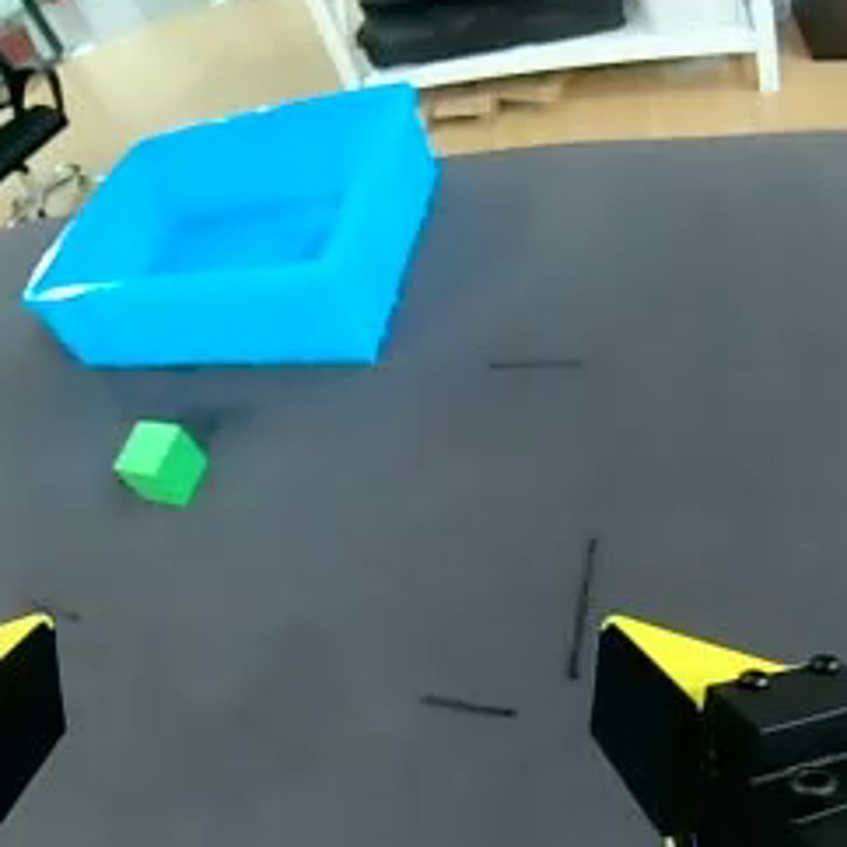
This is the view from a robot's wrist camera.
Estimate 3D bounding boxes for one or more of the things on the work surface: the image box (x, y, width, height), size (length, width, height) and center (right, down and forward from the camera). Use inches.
green cube: [116, 420, 90, 88], [1.4, 1.3, 1.1], [-5.2, 1.0, 14.3] in

